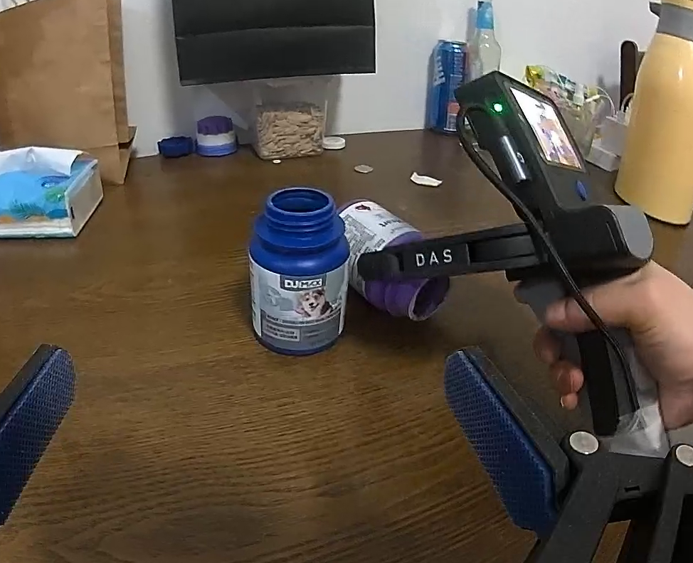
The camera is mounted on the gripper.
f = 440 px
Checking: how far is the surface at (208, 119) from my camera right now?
about 0.579 metres

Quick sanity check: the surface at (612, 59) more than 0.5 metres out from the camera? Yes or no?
yes

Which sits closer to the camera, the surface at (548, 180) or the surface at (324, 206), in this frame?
the surface at (548, 180)

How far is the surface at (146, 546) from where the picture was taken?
about 0.165 metres

